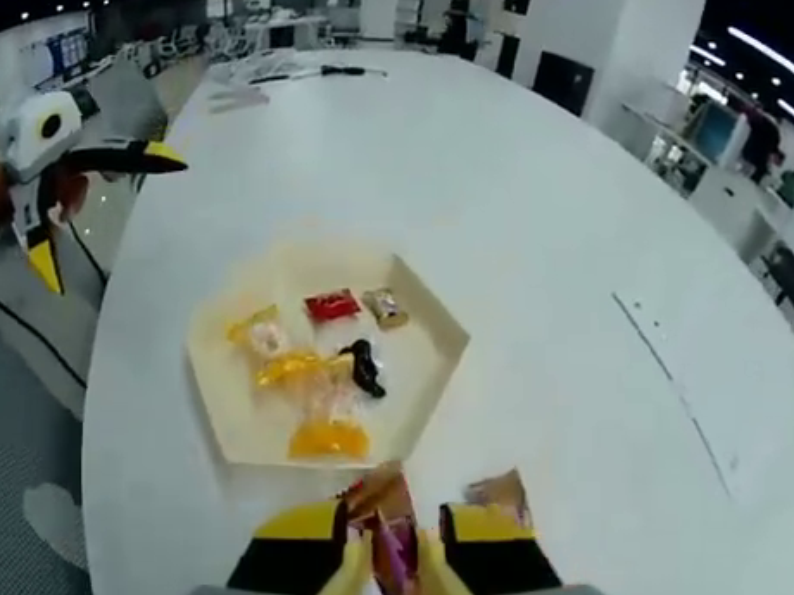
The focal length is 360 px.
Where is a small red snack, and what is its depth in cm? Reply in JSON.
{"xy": [332, 306], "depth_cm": 29.7}
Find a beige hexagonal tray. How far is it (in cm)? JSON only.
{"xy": [252, 423], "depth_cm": 24.5}
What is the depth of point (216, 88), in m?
0.77
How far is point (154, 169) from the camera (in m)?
0.26
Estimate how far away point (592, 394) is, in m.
0.30
